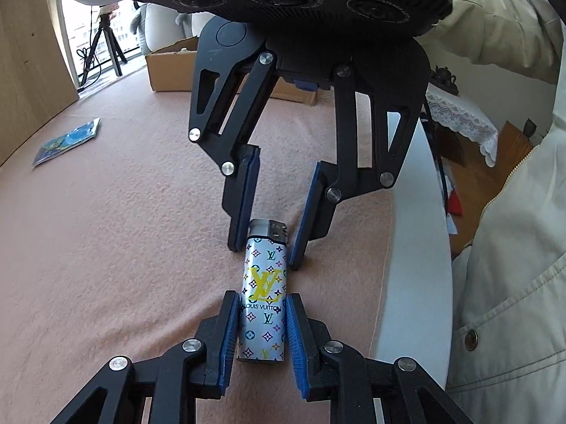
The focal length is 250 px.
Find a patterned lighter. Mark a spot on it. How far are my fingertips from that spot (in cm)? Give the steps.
Where the fingertips would meet: pixel (258, 300), depth ~ 13.1 cm
Patterned lighter: pixel (264, 302), depth ~ 11.7 cm
Ahead = object depth - fingertip depth = 11.7 - 13.1 = -1.4 cm
Right of the fingertips ~ 0.3 cm
Down from the fingertips ~ -0.3 cm
Straight-line distance = sqrt(ahead**2 + right**2 + down**2) = sqrt((-1.4)**2 + 0.3**2 + (-0.3)**2) = 1.5 cm
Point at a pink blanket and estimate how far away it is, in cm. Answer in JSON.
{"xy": [81, 261], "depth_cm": 14.7}
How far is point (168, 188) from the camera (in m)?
0.187
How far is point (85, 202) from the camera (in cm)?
18.1
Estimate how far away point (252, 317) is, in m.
0.113
